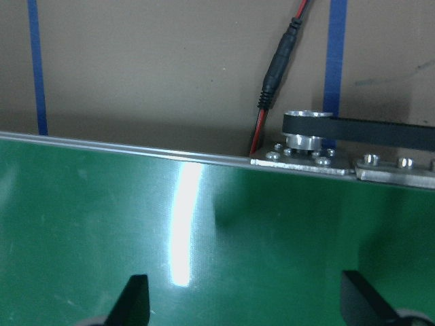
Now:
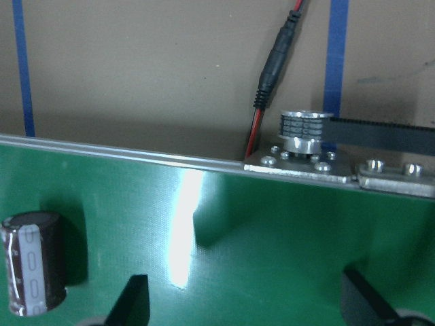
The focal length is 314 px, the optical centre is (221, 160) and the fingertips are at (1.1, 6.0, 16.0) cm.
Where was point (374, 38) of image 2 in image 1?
[370, 44]
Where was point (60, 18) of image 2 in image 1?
[74, 24]
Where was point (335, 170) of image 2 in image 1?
[334, 163]
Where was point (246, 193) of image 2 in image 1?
[251, 185]
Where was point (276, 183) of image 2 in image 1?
[280, 176]
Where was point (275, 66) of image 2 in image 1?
[278, 70]
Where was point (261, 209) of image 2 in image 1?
[265, 201]
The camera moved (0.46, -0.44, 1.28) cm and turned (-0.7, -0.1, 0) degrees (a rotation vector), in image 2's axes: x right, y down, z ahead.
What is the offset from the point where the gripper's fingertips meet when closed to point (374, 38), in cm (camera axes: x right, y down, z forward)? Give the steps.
Same point in image 1: (370, 44)
Lens distortion: small
With the camera's turn undone = (370, 44) rotated by (0.7, 0.1, 0) degrees = (371, 40)
Parallax in x = 371 - 374 = -3 px, too small to triangulate
Depth by eye ≈ 17.9 cm
Right of the camera = (x - centre x) × depth / focal length = (374 - 221) × 17.9 / 314 = 8.7 cm
Down from the camera = (y - centre y) × depth / focal length = (38 - 160) × 17.9 / 314 = -7.0 cm
From the fingertips = (right, down, depth) - fingertips = (8.7, -7.0, 17.9) - (1.1, 6.0, 16.0) = (7.6, -13.0, 1.9) cm
Is that point where the fingertips would close? no
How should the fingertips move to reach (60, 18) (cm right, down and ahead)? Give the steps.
Same point in image 1: (74, 24)
Lens distortion: small
With the camera's turn undone = (74, 24) rotated by (0.7, 0.1, 0) degrees = (74, 20)
Parallax in x = 74 - 60 = 14 px
Pixels from centre = 74 - 221 = -147 px
Depth = (focal length × move right - pixels from centre × move ahead) / parallax = (314 × 0.46 - (-147) × 1.28) / 14 = (144.44 - (-188.16)) / 14 = 332.6 / 14 = 23.8 cm
Right of the camera = (x - centre x) × depth / focal length = (60 - 221) × 23.8 / 314 = -12.2 cm
Down from the camera = (y - centre y) × depth / focal length = (18 - 160) × 23.8 / 314 = -10.8 cm
From the fingertips = (right, down, depth) - fingertips = (-12.2, -10.8, 23.8) - (1.1, 6.0, 16.0) = (-13.3, -16.8, 7.8) cm
Is that point where the fingertips would close? no
